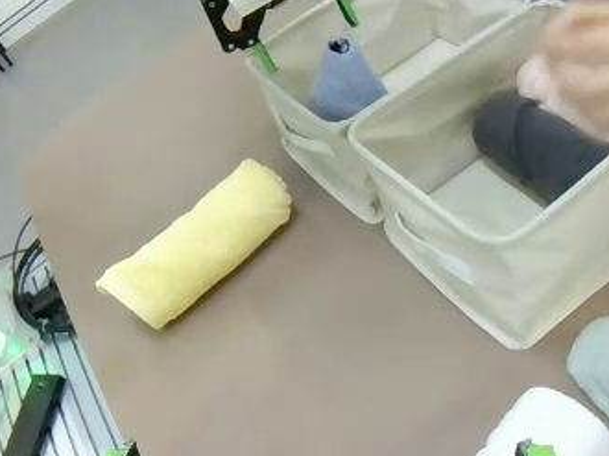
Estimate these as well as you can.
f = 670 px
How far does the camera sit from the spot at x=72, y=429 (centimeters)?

Around 88.9 cm.

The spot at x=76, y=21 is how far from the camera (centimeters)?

387.3 cm from the camera.

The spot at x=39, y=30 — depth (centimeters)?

Looks like 402.7 cm.

